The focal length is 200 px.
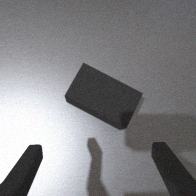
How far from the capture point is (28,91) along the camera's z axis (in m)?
0.22

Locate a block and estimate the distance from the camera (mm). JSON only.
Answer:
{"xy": [103, 97], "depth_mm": 195}

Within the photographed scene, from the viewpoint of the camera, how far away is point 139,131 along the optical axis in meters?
0.23

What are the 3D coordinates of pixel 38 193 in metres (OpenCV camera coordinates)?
(-0.060, 0.096, 0.202)

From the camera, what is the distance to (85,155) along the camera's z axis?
21.4 centimetres

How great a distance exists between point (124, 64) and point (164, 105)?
0.07 metres

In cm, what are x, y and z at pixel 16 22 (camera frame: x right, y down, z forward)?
(-9.7, -9.0, 24.0)

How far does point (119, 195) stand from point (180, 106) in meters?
0.12

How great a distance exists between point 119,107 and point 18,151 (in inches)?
4.50

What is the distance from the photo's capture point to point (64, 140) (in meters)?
0.22

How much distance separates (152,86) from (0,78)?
17.3 centimetres

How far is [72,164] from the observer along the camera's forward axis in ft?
0.69

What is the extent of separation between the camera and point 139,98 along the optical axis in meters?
0.20

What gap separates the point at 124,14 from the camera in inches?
10.04

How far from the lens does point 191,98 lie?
0.784 ft

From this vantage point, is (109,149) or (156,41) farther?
(156,41)
